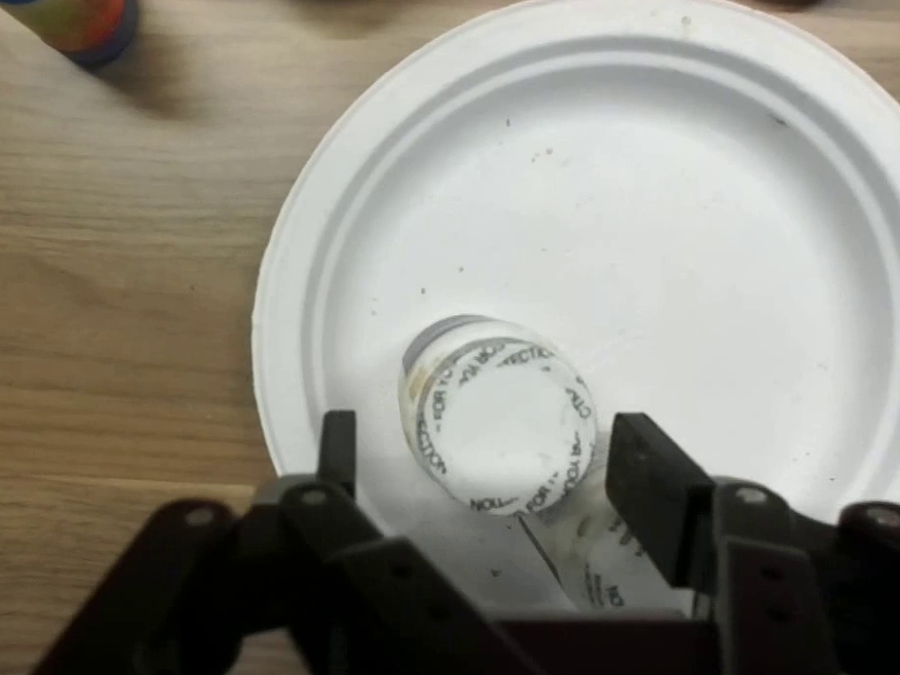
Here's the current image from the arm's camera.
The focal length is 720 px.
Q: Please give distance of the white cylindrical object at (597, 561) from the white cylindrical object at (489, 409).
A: approx. 44 millimeters
